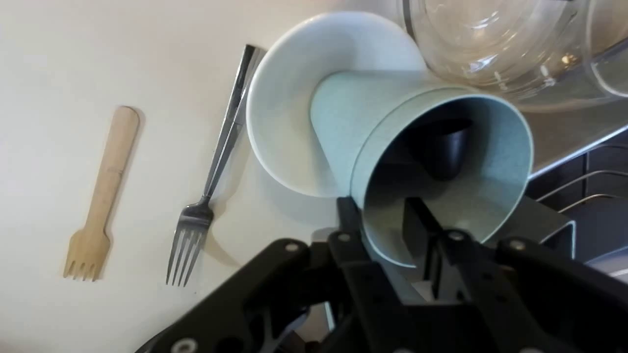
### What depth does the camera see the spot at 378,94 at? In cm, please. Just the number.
17.9

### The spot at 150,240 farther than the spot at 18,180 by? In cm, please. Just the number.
5.2

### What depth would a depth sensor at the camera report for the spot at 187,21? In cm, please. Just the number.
23.2

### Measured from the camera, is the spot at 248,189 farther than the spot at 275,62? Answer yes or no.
yes

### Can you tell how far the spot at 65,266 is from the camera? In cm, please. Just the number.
29.4

